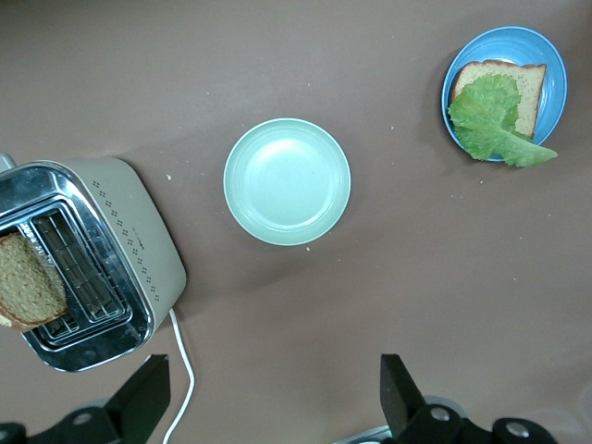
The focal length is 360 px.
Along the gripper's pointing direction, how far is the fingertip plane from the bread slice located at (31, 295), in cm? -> That'd be 23.3 cm.
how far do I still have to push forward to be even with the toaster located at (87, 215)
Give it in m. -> Still 0.240 m.
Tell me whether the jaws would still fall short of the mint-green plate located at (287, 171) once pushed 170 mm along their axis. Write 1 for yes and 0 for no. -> 1
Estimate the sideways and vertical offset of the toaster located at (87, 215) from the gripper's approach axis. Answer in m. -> Aligning the claw with the toaster located at (87, 215) in gripper coordinates takes 0.228 m to the left and 0.053 m up.
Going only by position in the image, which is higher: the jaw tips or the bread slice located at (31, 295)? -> In the image, the bread slice located at (31, 295) appears higher than the jaw tips.
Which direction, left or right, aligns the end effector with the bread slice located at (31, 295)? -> Left, that's it.
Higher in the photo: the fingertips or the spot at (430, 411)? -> In the photo, the fingertips appear higher than the spot at (430, 411).
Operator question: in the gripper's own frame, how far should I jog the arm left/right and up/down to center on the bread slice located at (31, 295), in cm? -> Shift 29.2 cm to the left and 3.7 cm down.
